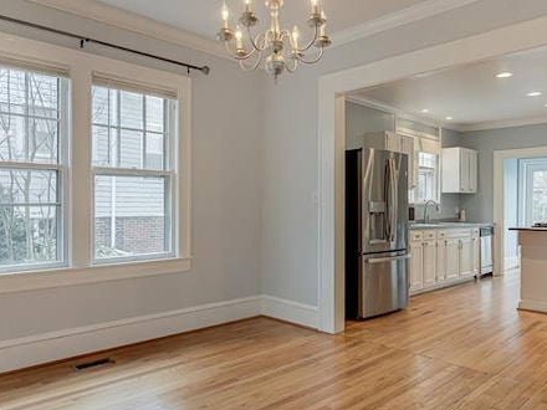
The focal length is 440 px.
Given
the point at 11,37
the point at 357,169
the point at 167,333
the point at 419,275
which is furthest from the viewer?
the point at 419,275

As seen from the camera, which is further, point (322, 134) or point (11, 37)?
point (322, 134)

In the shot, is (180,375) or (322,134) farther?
(322,134)

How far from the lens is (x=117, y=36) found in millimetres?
3756

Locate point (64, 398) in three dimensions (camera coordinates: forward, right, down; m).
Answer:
(2.77, -1.34, 1.23)

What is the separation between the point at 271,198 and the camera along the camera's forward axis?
490 centimetres

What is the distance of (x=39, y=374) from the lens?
3.14 m

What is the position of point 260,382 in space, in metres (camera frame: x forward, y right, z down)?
(3.12, -0.10, 1.25)

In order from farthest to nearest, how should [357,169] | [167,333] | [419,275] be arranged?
[419,275], [357,169], [167,333]

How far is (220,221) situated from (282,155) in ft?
3.21

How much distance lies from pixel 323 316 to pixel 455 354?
47.6 inches

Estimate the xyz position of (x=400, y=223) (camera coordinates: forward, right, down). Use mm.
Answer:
(5324, 1510, 214)

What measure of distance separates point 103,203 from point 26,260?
76 cm

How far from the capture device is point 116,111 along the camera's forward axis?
12.5 feet

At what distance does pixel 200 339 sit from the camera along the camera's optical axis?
407 cm

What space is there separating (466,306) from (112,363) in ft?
14.1

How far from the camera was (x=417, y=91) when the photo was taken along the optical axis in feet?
18.9

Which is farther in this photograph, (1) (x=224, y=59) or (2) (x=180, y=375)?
(1) (x=224, y=59)

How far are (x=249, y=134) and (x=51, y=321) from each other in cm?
266

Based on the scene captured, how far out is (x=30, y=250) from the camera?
3.32 metres

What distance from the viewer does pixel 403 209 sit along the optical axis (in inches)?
212

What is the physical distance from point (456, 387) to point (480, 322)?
6.61ft

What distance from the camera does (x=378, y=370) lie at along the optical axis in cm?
339
